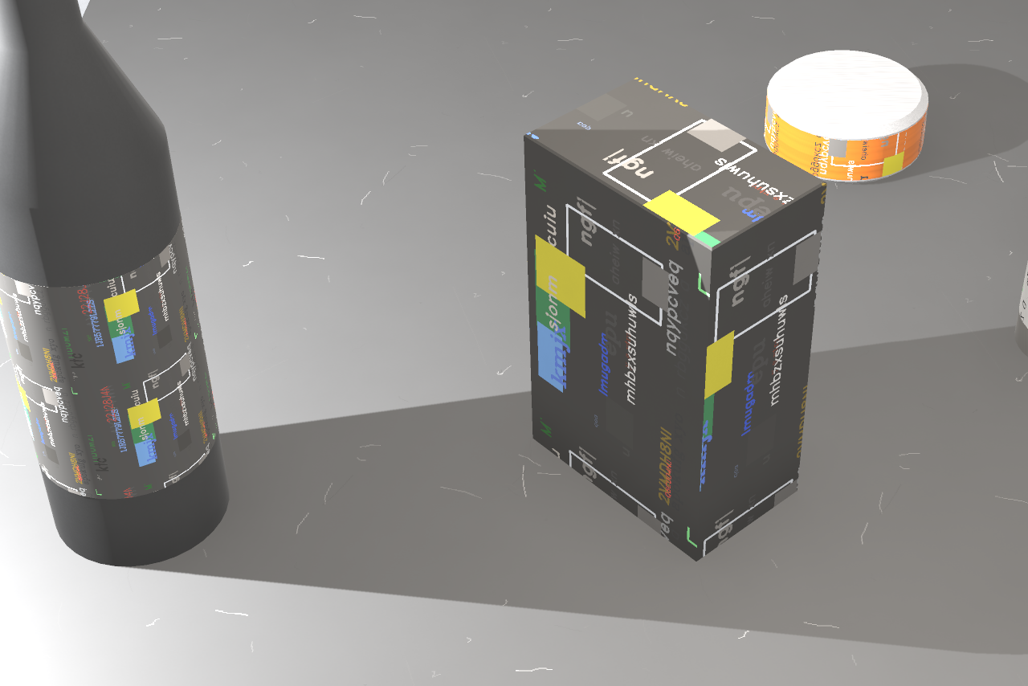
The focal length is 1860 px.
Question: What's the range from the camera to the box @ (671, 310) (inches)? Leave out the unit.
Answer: 27.9

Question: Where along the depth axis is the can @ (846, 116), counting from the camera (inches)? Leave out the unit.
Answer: 38.1

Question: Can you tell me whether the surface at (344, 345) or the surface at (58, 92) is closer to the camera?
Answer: surface at (58, 92)

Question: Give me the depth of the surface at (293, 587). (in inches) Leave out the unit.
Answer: 30.4

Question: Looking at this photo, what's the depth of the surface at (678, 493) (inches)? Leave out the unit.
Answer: 30.1

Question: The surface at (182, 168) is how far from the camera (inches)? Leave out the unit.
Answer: 39.8

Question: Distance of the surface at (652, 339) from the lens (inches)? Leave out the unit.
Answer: 28.6

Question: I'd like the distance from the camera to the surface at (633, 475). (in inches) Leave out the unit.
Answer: 30.9

